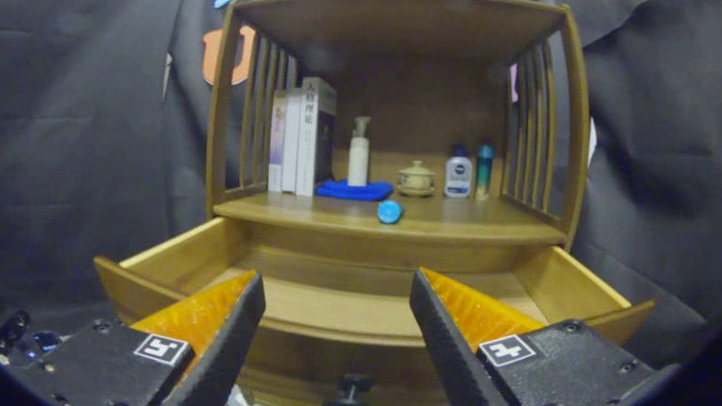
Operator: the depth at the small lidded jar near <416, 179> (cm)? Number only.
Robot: 62.2
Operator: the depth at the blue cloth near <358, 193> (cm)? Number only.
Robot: 58.4
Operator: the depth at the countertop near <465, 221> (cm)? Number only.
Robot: 43.9
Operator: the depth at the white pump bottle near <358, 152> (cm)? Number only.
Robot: 66.7
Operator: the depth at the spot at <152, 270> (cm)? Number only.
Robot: 27.3
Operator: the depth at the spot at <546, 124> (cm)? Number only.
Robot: 43.2
